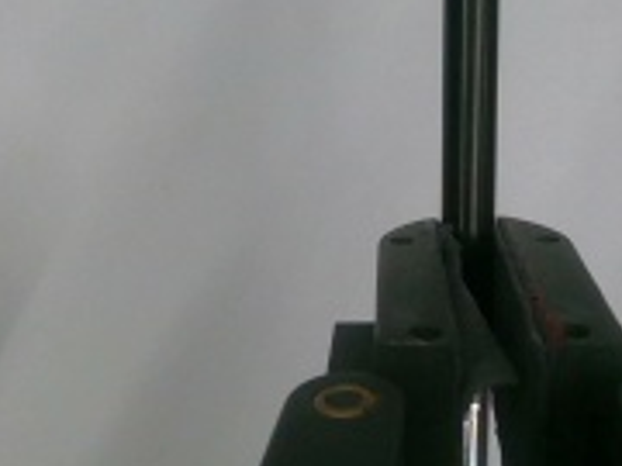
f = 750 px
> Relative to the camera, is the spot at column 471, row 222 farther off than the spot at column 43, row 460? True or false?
False.
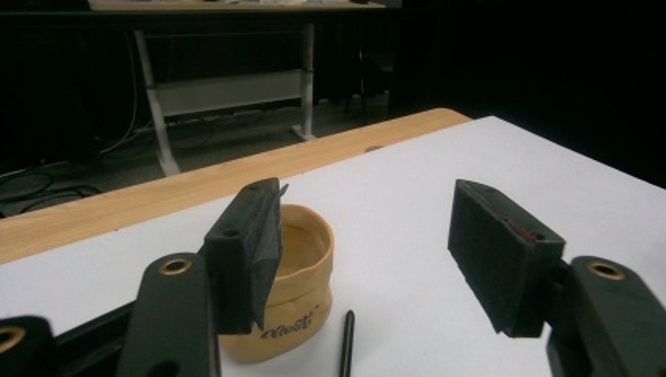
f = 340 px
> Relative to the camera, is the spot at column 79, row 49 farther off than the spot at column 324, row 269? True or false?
True.
